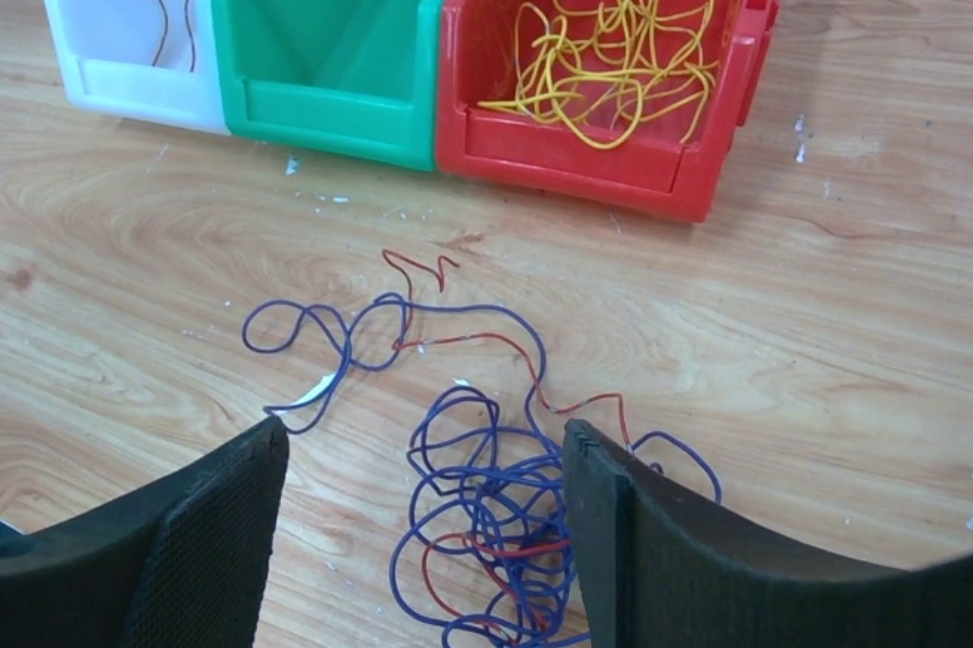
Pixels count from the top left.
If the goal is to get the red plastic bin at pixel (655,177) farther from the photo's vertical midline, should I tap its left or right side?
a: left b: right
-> a
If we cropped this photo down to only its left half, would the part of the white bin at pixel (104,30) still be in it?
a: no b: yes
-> b
